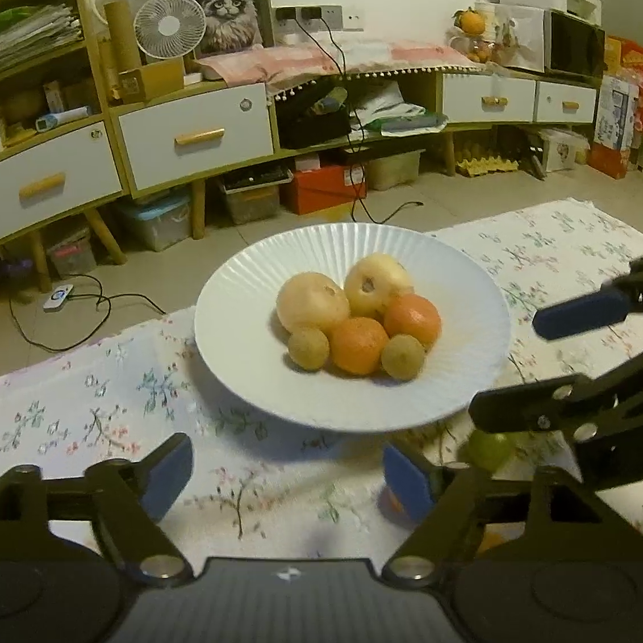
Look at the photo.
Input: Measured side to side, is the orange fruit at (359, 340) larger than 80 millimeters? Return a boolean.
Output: false
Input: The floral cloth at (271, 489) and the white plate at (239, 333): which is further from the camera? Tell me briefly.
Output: The white plate, by depth.
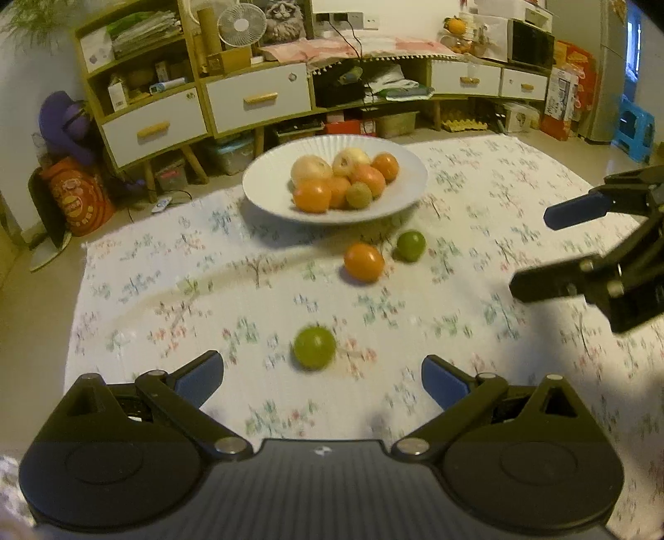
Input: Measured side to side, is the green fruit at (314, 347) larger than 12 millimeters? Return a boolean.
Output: true
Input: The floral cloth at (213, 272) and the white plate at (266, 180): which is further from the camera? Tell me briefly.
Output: The white plate, by depth.
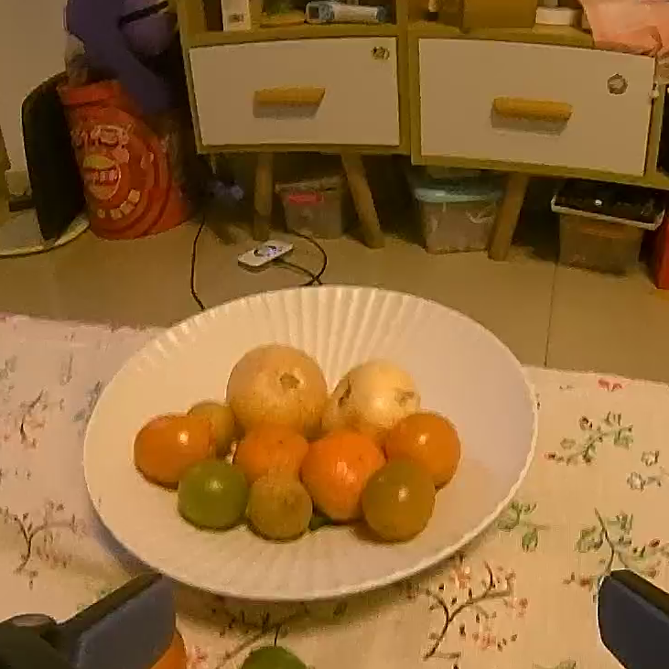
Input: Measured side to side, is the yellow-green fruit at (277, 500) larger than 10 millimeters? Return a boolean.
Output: true
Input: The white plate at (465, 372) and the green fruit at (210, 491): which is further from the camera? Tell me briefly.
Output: The white plate, by depth.
